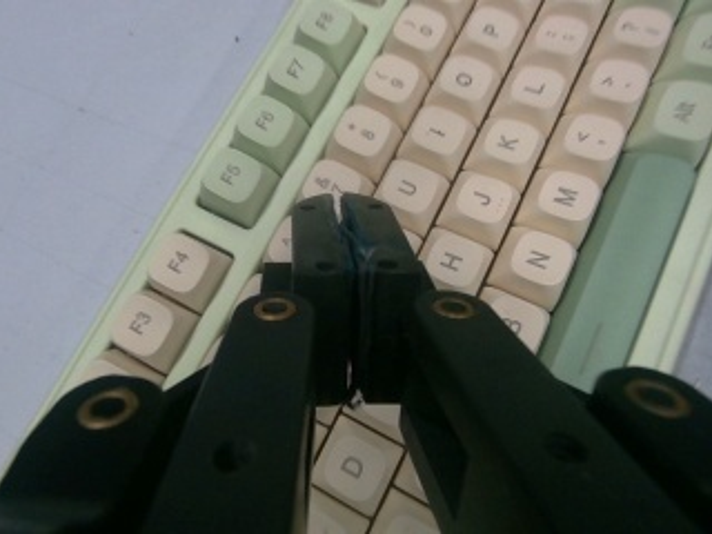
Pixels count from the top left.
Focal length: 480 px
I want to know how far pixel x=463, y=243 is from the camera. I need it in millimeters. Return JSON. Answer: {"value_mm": 128}
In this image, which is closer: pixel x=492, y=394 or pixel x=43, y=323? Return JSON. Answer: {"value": "pixel x=492, y=394"}
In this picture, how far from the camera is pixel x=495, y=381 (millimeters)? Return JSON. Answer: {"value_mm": 64}
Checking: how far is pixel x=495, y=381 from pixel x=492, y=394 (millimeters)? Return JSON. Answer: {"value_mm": 3}
